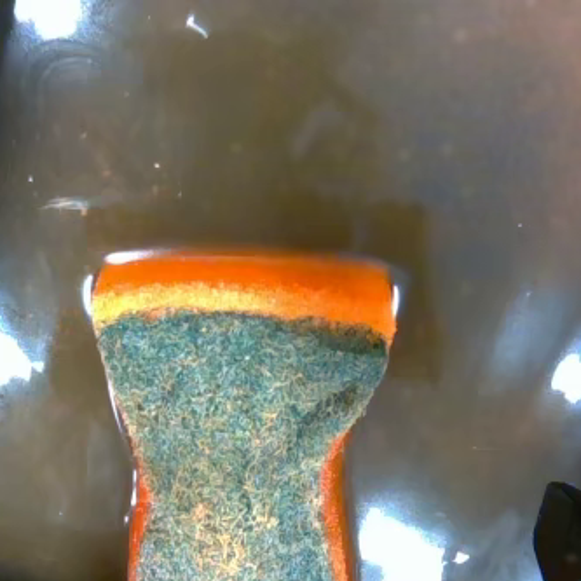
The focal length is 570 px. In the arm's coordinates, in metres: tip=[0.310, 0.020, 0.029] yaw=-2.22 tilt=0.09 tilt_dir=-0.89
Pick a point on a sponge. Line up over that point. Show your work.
Sponge: at (245, 337)
Where the gripper would land: (250, 480)
Gap right in the image ≈ -0.001 m
Gap up in the image ≈ 0.029 m
Image right, in the arm's axes = (cos(yaw), sin(yaw)) = (cos(-2.22), sin(-2.22)) = (-0.605, -0.797)
Image up, in the arm's axes = (-sin(yaw), cos(yaw)) = (0.797, -0.605)
Move = gap right · image right + gap up · image up = -0.001 · (-0.605, -0.797) + 0.029 · (0.797, -0.605) = (0.024, -0.017) m
Goal = tip + move = (0.310, 0.020) + (0.024, -0.017) = (0.334, 0.003) m
Distance to move = √(0.024² + (-0.017)²) = 0.029 m
Already lined up (within 0.02 m)? 0.029 ≥ 0.02, so no
